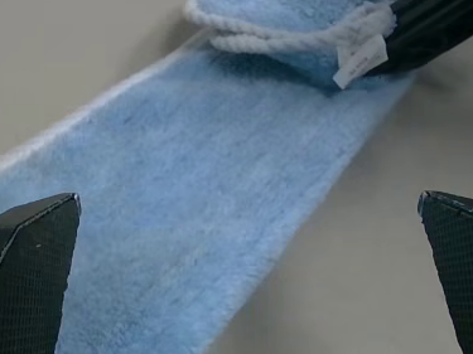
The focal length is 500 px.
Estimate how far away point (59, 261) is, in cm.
9.3
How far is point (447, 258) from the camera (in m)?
0.094
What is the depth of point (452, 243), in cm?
9.2
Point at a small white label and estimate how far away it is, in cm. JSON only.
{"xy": [372, 52], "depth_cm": 22.5}
